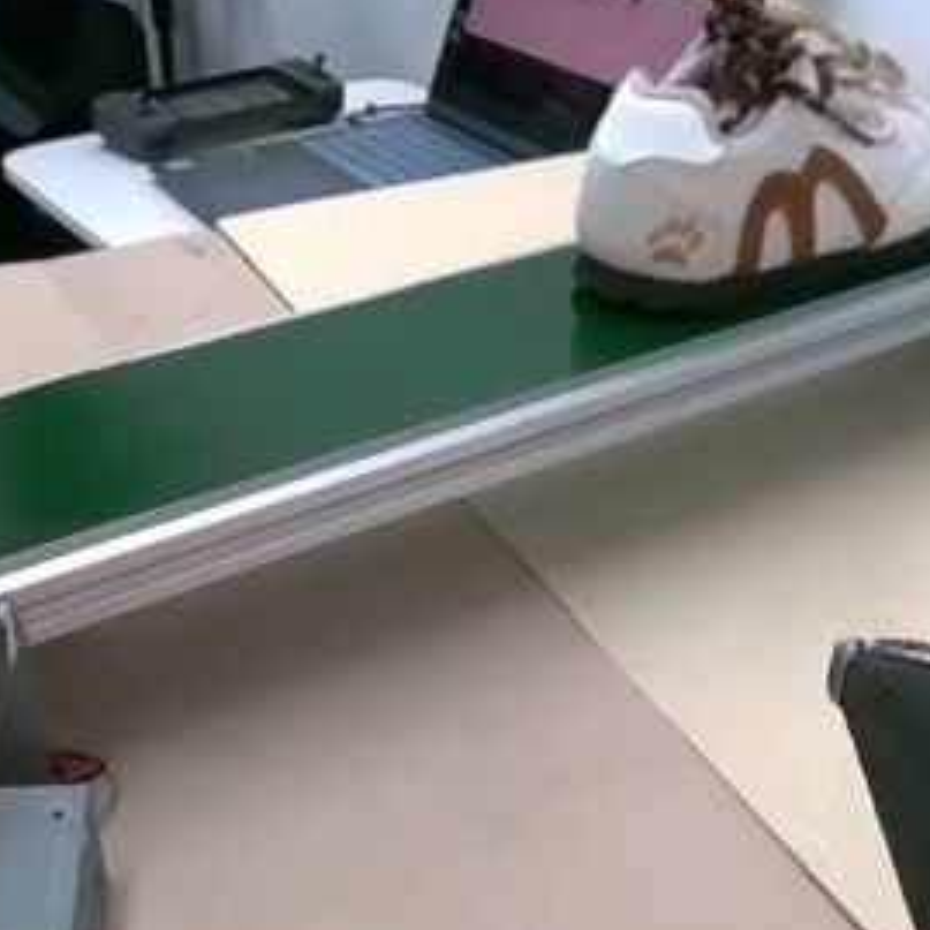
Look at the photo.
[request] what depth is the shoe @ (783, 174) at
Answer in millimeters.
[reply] 421 millimeters
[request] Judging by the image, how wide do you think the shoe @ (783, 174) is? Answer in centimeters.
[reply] 10.4 centimeters
